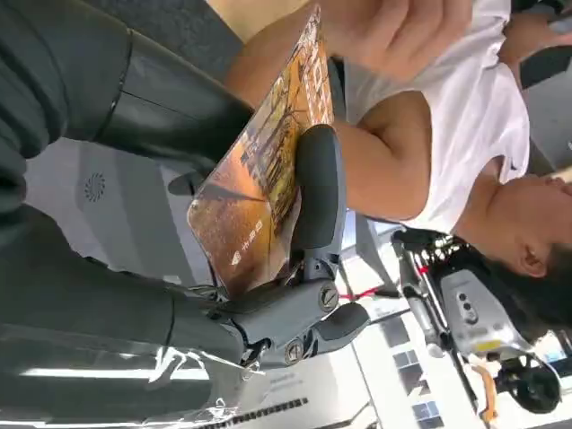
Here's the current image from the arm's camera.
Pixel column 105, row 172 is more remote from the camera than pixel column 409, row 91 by 591 mm.
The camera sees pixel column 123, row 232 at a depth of 1097 mm.
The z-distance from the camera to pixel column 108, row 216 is 1140 mm.
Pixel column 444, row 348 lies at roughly 1686 mm from the camera.
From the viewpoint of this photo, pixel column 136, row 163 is 1256 mm away.
